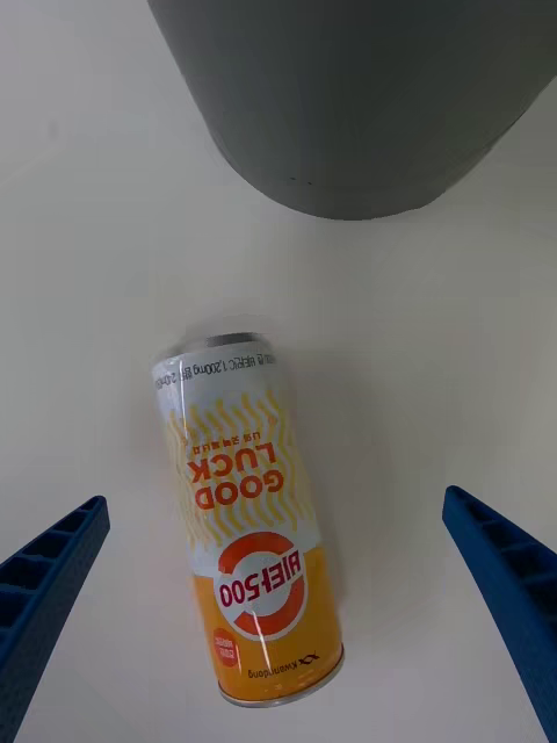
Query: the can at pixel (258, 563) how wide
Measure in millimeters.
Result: roughly 50 millimeters
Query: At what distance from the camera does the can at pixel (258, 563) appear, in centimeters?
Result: roughly 16.1 centimeters
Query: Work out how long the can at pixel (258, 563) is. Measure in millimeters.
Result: roughly 131 millimeters
